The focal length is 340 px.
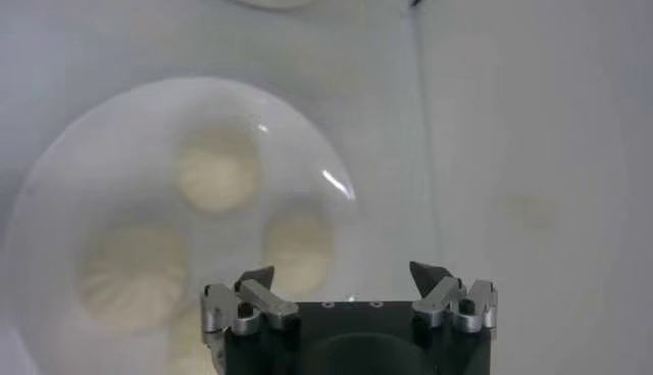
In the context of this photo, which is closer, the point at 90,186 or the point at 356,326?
the point at 356,326

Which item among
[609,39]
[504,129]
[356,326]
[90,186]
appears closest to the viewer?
[356,326]

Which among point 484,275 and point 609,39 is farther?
point 484,275

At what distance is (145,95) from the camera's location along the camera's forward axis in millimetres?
282

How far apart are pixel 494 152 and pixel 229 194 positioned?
347 millimetres

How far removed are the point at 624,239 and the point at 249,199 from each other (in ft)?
1.27

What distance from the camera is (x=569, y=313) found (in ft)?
1.24

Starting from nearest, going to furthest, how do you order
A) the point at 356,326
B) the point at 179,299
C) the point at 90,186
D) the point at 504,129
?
the point at 356,326 → the point at 90,186 → the point at 179,299 → the point at 504,129

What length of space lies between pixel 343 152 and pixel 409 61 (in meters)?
0.22

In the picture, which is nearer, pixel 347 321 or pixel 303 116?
pixel 347 321

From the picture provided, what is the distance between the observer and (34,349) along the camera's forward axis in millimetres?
228

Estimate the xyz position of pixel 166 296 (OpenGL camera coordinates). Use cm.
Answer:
(-14.0, -8.8, -28.9)

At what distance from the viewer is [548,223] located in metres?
0.40

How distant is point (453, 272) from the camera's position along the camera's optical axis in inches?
19.58

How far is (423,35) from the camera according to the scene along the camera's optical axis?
21.57 inches

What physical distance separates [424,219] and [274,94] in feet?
0.93

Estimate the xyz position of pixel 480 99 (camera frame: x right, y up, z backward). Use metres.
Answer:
(0.211, 0.132, -0.468)

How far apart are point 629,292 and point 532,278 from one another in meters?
0.09

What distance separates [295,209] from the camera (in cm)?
37.3

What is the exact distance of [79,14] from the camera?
285 millimetres

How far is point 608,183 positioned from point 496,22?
25.4cm

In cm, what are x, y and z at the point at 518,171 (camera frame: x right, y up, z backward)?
(24.1, 2.8, -42.5)

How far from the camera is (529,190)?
0.42 metres
